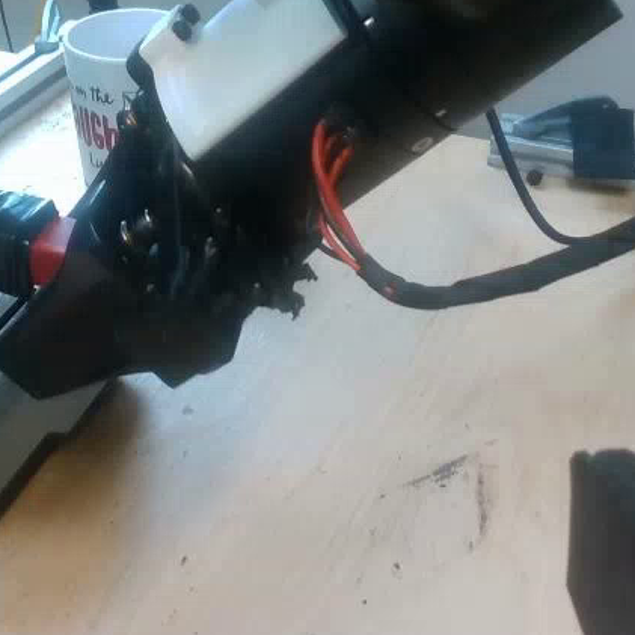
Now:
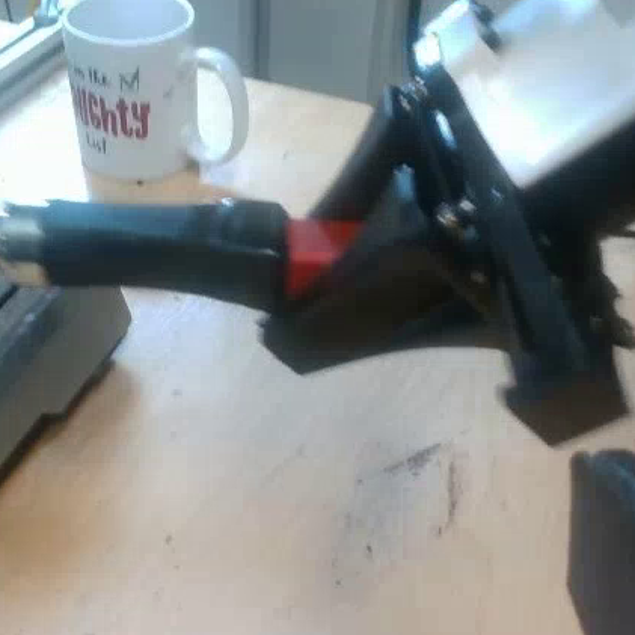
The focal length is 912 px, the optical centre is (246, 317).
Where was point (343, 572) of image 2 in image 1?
[369, 591]
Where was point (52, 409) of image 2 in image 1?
[58, 429]
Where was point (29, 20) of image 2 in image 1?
[30, 47]
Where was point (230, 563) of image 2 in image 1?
[249, 585]
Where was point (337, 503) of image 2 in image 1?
[360, 519]
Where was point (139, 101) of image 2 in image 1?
hidden
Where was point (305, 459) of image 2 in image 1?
[324, 474]
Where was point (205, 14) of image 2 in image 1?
hidden
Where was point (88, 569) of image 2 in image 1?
[99, 595]
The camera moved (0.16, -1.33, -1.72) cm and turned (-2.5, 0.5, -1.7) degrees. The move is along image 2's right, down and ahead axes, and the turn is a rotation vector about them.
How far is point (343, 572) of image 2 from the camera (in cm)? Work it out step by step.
Same point in image 1: (369, 591)
Lens distortion: small
Corrected for the turn = (369, 591) rotated by (2.5, -0.5, 1.7) degrees = (352, 551)
Shift in y = 551 − 572 = -21 px
Pixels from centre = 551 − 317 = 234 px
Depth = (focal length × move down − pixels from centre × move ahead) / shift = (912 × (-1.33) − 234 × (-1.72)) / (-21) = (-1212.96 − (-402.48)) / (-21) = -810.48 / (-21) = 38.6 cm
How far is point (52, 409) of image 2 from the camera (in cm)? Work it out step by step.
Same point in image 1: (58, 429)
Lens distortion: small
Corrected for the turn = (58, 429) rotated by (2.5, -0.5, 1.7) degrees = (48, 383)
Shift in y = 383 − 409 = -26 px
Pixels from centre = 383 − 317 = 66 px
Depth = (focal length × move down − pixels from centre × move ahead) / shift = (912 × (-1.33) − 66 × (-1.72)) / (-26) = (-1212.96 − (-113.52)) / (-26) = -1099.44 / (-26) = 42.3 cm
